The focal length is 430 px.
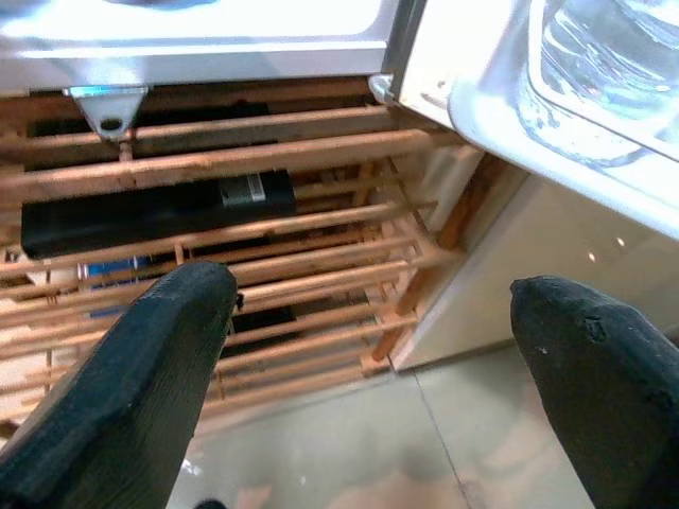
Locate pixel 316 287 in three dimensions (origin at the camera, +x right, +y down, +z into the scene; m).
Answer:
(-0.029, 0.049, 0.518)

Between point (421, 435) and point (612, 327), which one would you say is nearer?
point (612, 327)

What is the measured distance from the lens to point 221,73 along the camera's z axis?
0.29 m

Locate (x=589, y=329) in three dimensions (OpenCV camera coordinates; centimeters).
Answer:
(4.2, 1.4, 7.3)

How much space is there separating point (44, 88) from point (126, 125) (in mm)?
55

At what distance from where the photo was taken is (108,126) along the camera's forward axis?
25.9cm

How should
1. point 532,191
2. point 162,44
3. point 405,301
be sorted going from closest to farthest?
point 162,44 < point 532,191 < point 405,301

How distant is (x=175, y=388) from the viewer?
0.227 ft

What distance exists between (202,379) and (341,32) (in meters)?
0.26

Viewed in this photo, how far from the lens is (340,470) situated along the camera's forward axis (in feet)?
2.53

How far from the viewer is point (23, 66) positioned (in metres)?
0.24

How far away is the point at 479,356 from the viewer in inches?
35.04

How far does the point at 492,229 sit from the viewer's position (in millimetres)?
459

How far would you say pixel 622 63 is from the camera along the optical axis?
0.16 meters

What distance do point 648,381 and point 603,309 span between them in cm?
1.5

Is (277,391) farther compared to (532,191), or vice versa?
(277,391)

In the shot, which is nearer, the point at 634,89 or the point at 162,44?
the point at 634,89

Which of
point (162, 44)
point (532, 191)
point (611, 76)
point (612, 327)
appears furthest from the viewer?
point (532, 191)

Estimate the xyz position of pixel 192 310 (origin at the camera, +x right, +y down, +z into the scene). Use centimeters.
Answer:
(-2.6, 1.1, 7.6)

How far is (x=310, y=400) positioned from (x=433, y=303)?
1.128ft

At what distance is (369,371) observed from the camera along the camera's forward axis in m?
0.85

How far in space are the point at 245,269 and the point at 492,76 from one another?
31.4 cm

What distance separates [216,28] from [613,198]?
0.772ft
